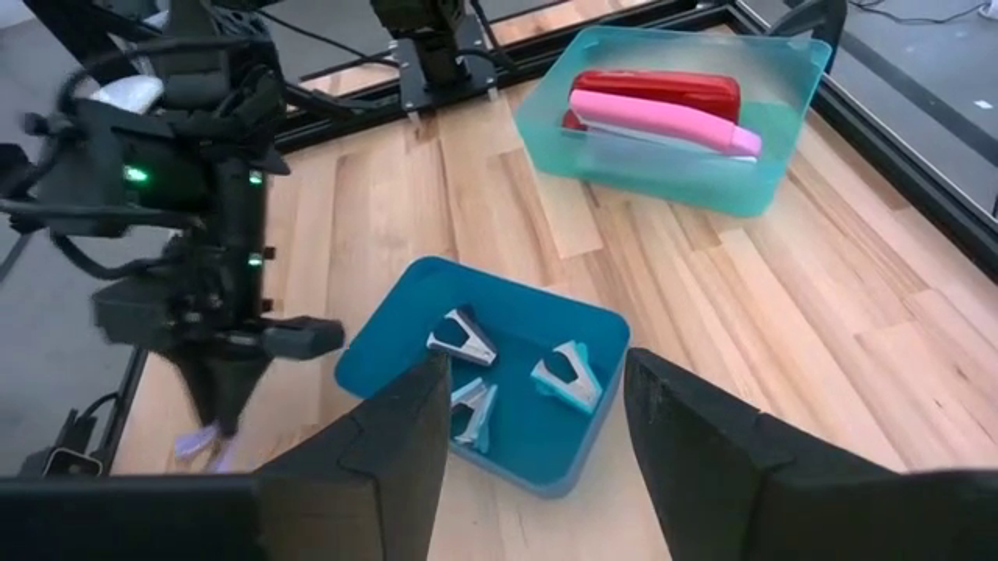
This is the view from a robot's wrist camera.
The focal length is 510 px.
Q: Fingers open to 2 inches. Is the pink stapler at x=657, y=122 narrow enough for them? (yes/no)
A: Yes
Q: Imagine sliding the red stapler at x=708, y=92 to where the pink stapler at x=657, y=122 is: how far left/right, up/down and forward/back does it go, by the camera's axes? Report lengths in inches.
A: 2.4 inches to the left, 1.6 inches down, 1.4 inches back
